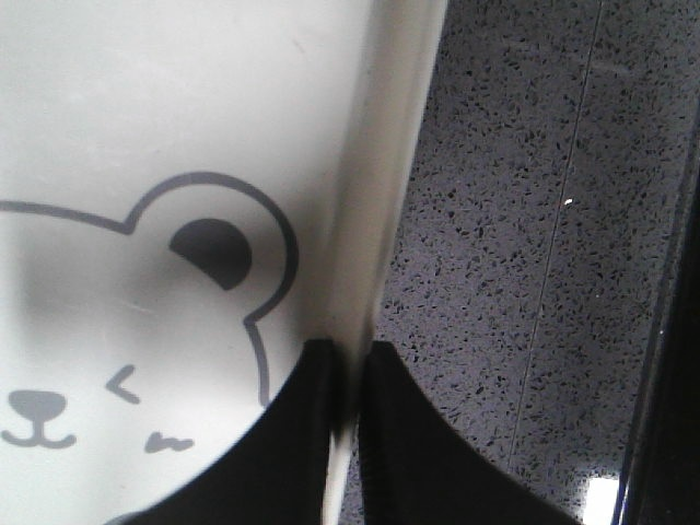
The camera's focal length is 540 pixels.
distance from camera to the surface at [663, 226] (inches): 10
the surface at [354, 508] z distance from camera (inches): 9
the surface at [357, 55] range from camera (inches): 5
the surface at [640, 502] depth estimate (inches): 10
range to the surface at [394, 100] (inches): 5
